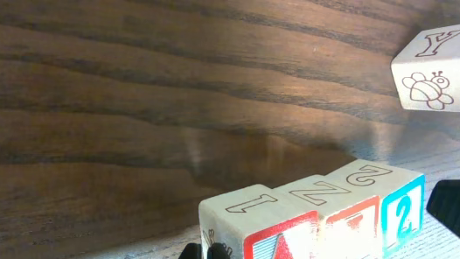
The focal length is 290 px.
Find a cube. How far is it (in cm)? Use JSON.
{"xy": [434, 66], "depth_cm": 12.5}
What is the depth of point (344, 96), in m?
0.130
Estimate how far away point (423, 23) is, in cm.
14.5
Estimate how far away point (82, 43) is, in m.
0.079
